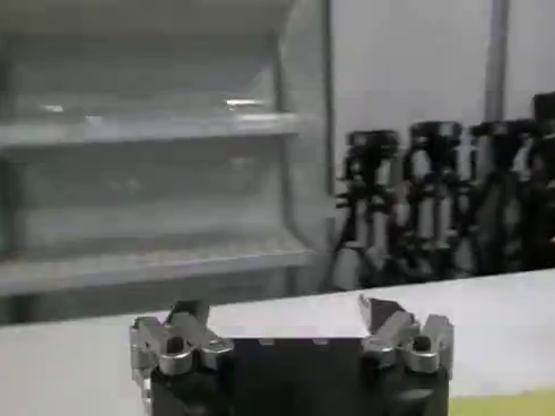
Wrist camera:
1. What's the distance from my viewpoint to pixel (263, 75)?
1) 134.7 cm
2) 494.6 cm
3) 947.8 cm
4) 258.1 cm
1
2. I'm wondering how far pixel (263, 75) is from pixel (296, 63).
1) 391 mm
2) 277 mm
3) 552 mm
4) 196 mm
2
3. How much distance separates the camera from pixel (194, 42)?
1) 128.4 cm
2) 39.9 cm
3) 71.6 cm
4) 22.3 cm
1
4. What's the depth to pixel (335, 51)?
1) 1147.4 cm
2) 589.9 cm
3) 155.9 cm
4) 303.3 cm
3
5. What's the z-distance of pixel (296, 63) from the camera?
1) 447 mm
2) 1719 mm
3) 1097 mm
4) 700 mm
3
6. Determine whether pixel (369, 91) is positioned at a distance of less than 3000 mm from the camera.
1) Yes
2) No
1
